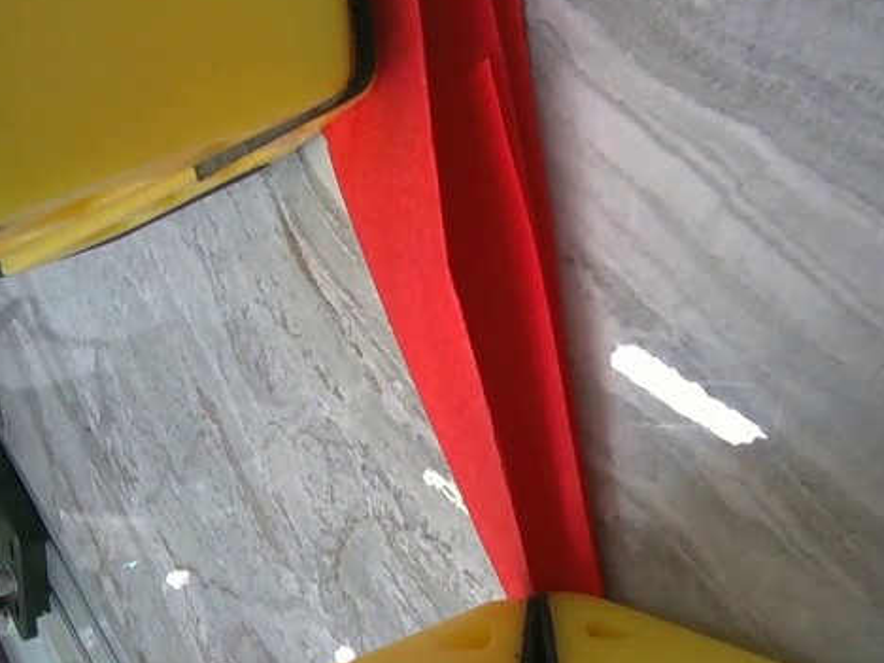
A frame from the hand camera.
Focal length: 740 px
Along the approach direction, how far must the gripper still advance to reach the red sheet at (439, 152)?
Looking down the gripper's axis, the fingertips are behind the red sheet at (439, 152) by 0.018 m.
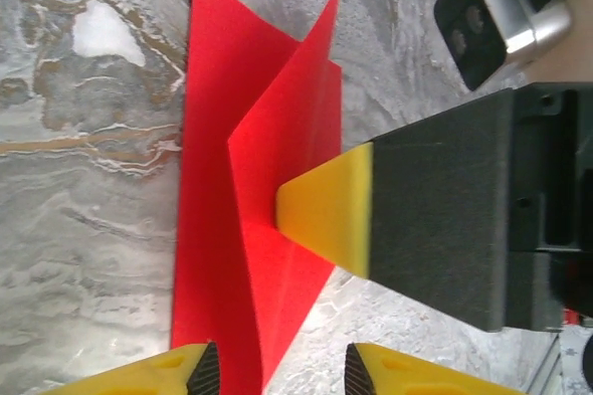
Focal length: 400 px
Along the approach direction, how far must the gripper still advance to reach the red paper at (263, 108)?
Looking down the gripper's axis, the fingertips are behind the red paper at (263, 108) by 0.069 m.
